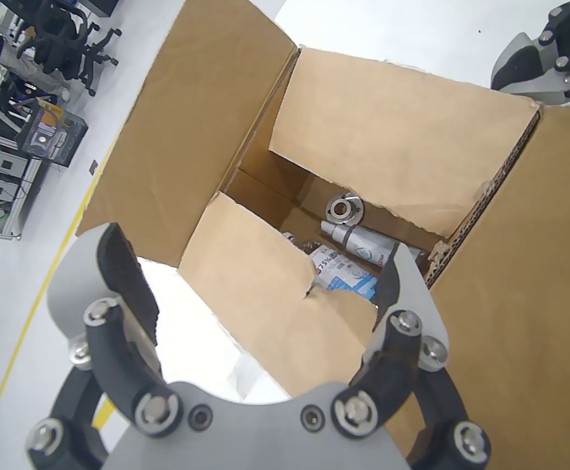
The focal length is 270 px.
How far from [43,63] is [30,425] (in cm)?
314.0

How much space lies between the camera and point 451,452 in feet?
0.201

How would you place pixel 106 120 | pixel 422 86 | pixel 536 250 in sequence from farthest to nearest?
pixel 106 120 → pixel 422 86 → pixel 536 250

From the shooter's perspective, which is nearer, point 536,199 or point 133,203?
point 536,199

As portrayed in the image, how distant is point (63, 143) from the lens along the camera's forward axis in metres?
2.085

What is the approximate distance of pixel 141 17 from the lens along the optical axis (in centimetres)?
205.1

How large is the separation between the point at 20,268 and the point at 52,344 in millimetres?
1180

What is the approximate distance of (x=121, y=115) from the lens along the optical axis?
6.256ft

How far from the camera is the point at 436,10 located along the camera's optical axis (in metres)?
0.386

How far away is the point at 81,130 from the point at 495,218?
2910mm

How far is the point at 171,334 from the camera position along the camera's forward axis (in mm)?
525

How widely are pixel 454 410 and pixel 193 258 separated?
28.5 cm

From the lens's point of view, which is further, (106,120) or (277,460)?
(106,120)

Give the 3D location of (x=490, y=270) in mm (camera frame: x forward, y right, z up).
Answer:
(175, 131, -23)

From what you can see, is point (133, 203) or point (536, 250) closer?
point (536, 250)

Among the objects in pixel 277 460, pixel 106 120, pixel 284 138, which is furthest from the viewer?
pixel 106 120

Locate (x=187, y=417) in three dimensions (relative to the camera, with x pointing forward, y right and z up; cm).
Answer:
(5.7, -2.2, -4.1)

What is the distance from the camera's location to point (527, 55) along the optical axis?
188 millimetres

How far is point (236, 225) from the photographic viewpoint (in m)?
0.284

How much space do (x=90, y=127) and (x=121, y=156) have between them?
8.538 feet

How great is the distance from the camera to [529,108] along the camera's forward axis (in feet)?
0.620

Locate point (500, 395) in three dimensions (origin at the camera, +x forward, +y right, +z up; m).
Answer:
(0.153, 0.124, -0.093)

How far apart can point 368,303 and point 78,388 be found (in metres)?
0.193
